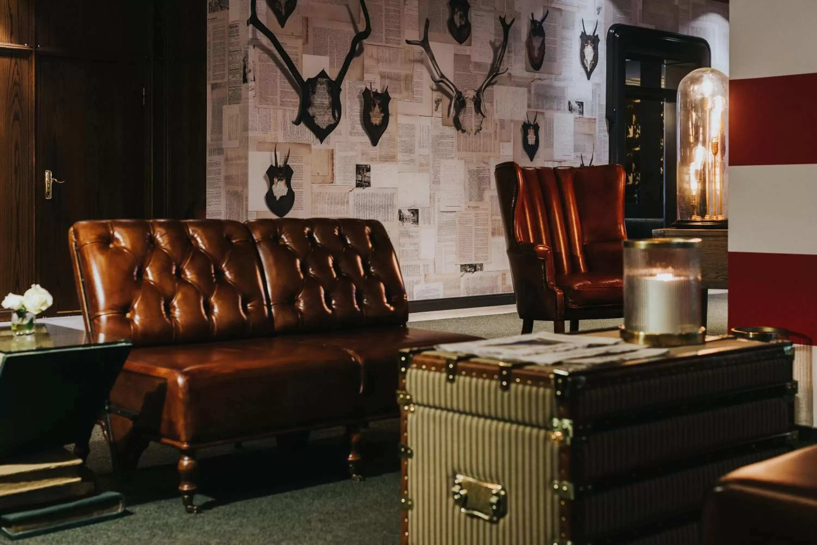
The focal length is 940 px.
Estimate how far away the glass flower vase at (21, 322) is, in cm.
280.7
